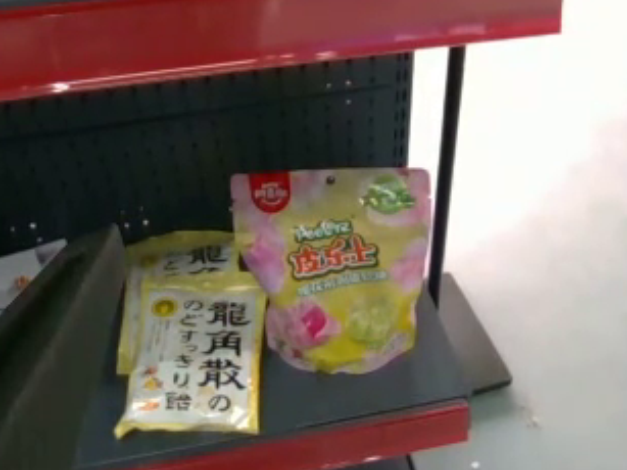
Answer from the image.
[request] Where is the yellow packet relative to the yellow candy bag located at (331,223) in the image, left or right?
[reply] left
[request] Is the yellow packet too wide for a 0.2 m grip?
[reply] no
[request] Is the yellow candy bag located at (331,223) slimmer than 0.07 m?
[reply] no
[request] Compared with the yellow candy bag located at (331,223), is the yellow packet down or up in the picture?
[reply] down
